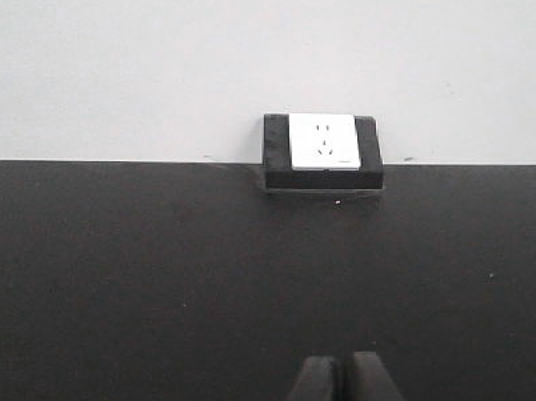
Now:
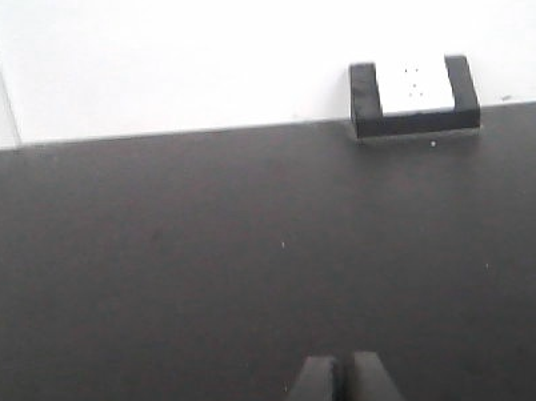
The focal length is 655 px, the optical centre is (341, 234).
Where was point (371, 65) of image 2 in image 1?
[284, 118]
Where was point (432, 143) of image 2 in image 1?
[337, 201]
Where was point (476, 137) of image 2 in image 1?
[379, 197]
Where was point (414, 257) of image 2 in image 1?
[309, 328]
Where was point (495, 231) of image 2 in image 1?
[386, 304]
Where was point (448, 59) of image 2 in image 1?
[358, 120]
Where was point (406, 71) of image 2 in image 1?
[317, 127]
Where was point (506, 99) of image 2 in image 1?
[407, 160]
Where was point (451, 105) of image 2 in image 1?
[357, 166]
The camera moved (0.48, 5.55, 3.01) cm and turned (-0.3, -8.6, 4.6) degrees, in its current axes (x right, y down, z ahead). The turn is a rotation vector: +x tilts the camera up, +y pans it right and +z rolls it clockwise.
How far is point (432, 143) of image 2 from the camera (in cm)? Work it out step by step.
In image 1: (337, 201)
Lens distortion: small
With the camera's turn undone = (337, 201) rotated by (0.3, 8.6, -4.6) degrees = (433, 194)
Shift in y = 194 − 143 = 51 px
Pixels from centre = 194 − 234 = -40 px
Depth = (focal length × move down − pixels from centre × move ahead) ÷ shift = (655 × 5.55 − (-40) × 3.01) ÷ 51 = (3635.25 − (-120.4)) ÷ 51 = 3755.65 ÷ 51 = 73.6 cm
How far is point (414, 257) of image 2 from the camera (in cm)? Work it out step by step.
In image 1: (309, 328)
Lens distortion: small
With the camera's turn undone = (309, 328) rotated by (0.3, 8.6, -4.6) degrees = (415, 323)
Shift in y = 323 − 257 = 66 px
Pixels from centre = 323 − 234 = 89 px
Depth = (focal length × move down − pixels from centre × move ahead) ÷ shift = (655 × 5.55 − 89 × 3.01) ÷ 66 = (3635.25 − 267.89) ÷ 66 = 3367.36 ÷ 66 = 51.0 cm
